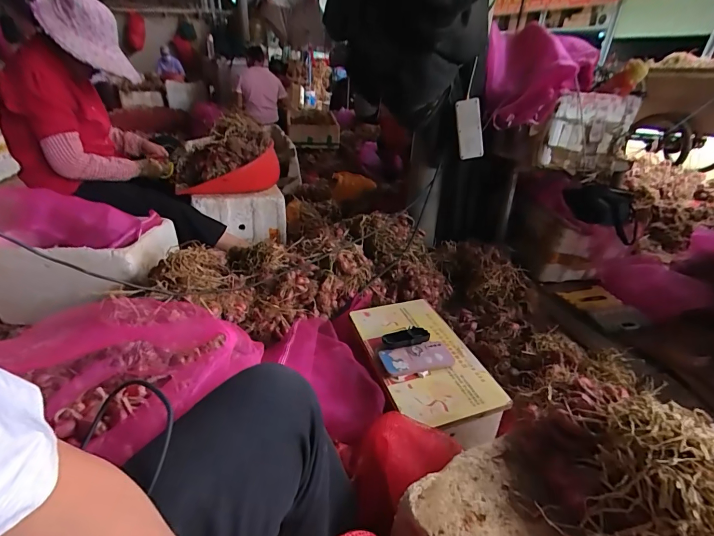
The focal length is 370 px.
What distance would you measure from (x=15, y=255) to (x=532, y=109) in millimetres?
1696

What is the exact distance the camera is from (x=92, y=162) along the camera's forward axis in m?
1.361

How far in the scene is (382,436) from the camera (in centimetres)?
58.1

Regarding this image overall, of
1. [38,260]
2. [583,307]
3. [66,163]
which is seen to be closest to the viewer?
[38,260]

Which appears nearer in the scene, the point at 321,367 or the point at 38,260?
the point at 321,367

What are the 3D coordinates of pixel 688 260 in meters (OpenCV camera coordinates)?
(1.564, -0.035, 1.748)

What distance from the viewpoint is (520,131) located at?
1.285m

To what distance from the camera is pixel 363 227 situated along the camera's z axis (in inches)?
55.65

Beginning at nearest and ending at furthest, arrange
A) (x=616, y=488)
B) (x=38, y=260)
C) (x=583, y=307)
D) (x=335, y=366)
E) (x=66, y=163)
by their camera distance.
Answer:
(x=616, y=488)
(x=335, y=366)
(x=38, y=260)
(x=66, y=163)
(x=583, y=307)

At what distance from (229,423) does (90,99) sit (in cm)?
156.8

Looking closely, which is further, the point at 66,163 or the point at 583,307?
the point at 583,307

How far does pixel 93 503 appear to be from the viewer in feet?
0.896

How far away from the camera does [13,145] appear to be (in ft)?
4.393

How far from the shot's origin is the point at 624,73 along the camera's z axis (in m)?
1.316

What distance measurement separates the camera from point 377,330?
38.58 inches

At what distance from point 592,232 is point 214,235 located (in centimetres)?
154.6

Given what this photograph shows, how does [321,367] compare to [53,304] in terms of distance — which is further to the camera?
[53,304]

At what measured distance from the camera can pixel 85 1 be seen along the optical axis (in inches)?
46.35

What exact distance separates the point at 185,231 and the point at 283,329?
74.6cm

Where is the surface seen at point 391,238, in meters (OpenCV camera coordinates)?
(0.132, -0.110, 1.403)

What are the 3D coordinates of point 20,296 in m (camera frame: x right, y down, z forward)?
(-1.040, 0.087, 1.146)

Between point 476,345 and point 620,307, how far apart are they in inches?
32.36

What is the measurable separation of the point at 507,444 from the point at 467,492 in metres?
0.100
